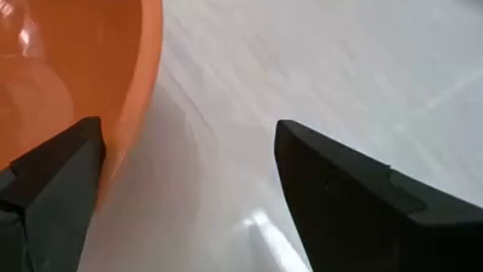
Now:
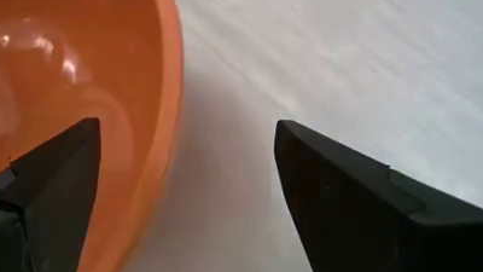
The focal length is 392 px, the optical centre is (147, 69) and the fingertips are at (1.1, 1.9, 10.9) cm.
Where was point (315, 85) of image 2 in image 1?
[263, 106]
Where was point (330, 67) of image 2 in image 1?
[281, 94]
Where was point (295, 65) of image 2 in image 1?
[248, 85]
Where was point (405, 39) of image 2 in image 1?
[353, 84]
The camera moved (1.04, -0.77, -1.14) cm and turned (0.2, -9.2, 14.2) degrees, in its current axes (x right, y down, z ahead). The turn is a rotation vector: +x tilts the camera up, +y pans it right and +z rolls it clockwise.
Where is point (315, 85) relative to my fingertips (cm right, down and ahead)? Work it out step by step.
Same point in image 1: (263, 106)
Lens distortion: small
With the camera's turn undone = (263, 106) rotated by (-0.2, 9.2, -14.2) degrees = (341, 70)
Shift in x = 341 - 315 = 26 px
Pixels from centre = 341 - 147 = 194 px
Depth = (focal length * move right - pixels from centre * move ahead) / shift = (392 * 1.04 - 194 * (-1.14)) / 26 = (407.68 - (-221.16)) / 26 = 628.84 / 26 = 24.2 cm
Right of the camera = (x - centre x) * depth / focal length = (315 - 147) * 24.2 / 392 = 10.4 cm
Down from the camera = (y - centre y) * depth / focal length = (85 - 69) * 24.2 / 392 = 1.0 cm
From the fingertips = (right, down, depth) - fingertips = (10.4, 1.0, 24.2) - (1.1, 1.9, 10.9) = (9.3, -0.9, 13.3) cm
If I closed now, would that point be between the fingertips? no
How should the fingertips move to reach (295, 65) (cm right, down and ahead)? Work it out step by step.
Same point in image 1: (248, 85)
Lens distortion: small
With the camera's turn undone = (248, 85) rotated by (-0.2, 9.2, -14.2) degrees = (319, 53)
Shift in x = 319 - 295 = 24 px
Pixels from centre = 319 - 147 = 172 px
Depth = (focal length * move right - pixels from centre * move ahead) / shift = (392 * 1.04 - 172 * (-1.14)) / 24 = (407.68 - (-196.08)) / 24 = 603.76 / 24 = 25.2 cm
Right of the camera = (x - centre x) * depth / focal length = (295 - 147) * 25.2 / 392 = 9.5 cm
Down from the camera = (y - centre y) * depth / focal length = (65 - 69) * 25.2 / 392 = -0.3 cm
From the fingertips = (right, down, depth) - fingertips = (9.5, -0.3, 25.2) - (1.1, 1.9, 10.9) = (8.4, -2.2, 14.3) cm
If I closed now, would that point be between the fingertips? no
